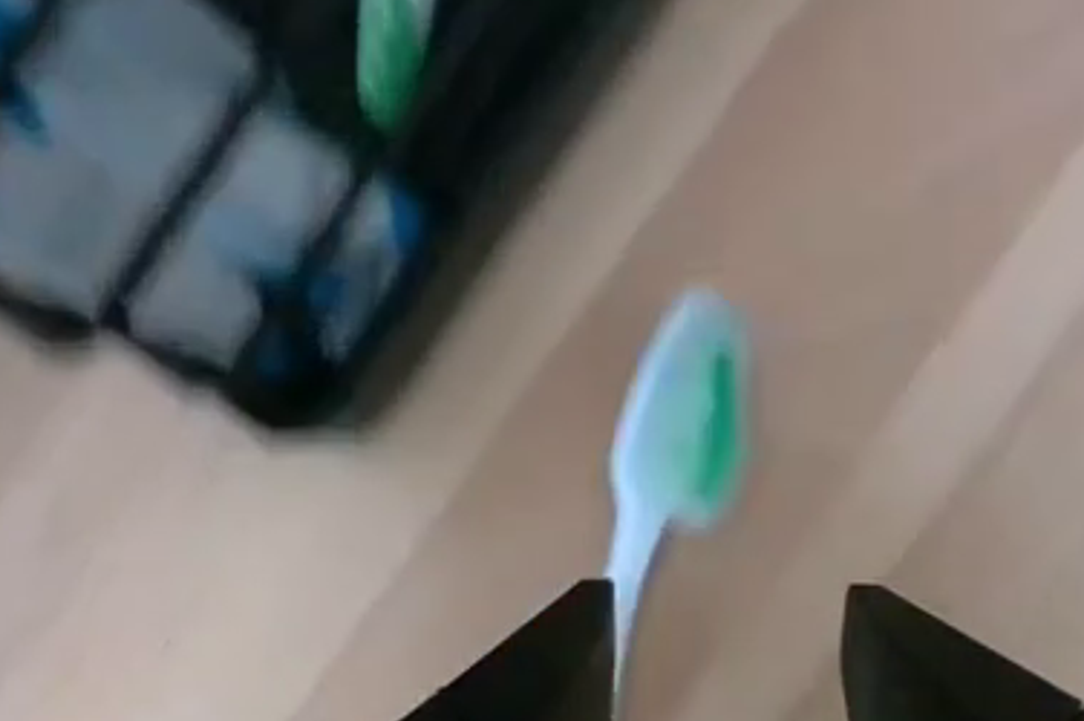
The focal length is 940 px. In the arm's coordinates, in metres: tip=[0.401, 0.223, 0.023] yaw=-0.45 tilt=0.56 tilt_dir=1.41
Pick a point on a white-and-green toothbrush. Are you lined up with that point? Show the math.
White-and-green toothbrush: pixel (681, 434)
Where the gripper would land: (742, 623)
Gap right in the image ≈ -0.008 m
Gap up in the image ≈ 0.028 m
Image right, in the arm's axes = (cos(yaw), sin(yaw)) = (cos(-0.45), sin(-0.45)) = (0.900, -0.435)
Image up, in the arm's axes = (-sin(yaw), cos(yaw)) = (0.435, 0.900)
Move = gap right * image right + gap up * image up = -0.008 * (0.900, -0.435) + 0.028 * (0.435, 0.900) = (0.005, 0.029) m
New position = tip + move = (0.401, 0.223) + (0.005, 0.029) = (0.406, 0.252) m
Distance to move = sqrt(0.005^2 + 0.029^2) = 0.029 m
Lined up (within 0.02 m)? 0.029 >= 0.02, so no
